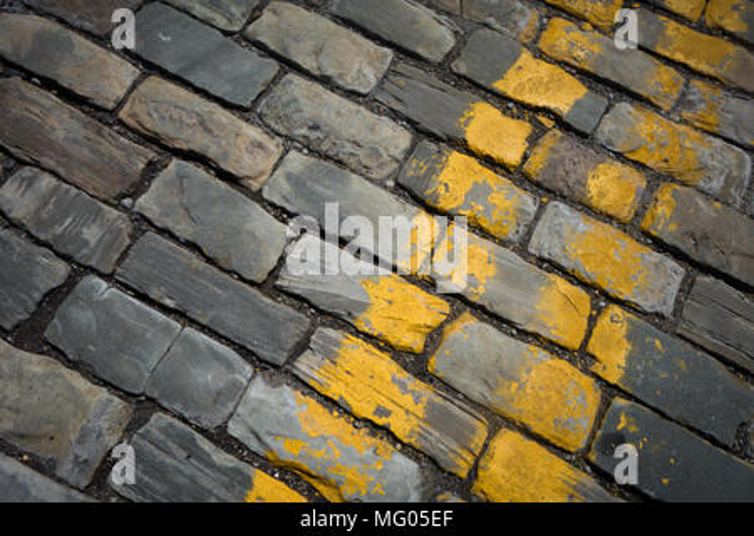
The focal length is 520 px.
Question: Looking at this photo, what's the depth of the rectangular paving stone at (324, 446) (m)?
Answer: 0.578 m.

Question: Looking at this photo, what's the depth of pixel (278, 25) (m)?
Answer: 0.748 m.

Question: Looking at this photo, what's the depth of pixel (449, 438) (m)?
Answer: 0.595 m.

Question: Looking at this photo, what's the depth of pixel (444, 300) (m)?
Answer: 0.647 m.

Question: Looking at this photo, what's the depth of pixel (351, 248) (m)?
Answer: 0.652 m.

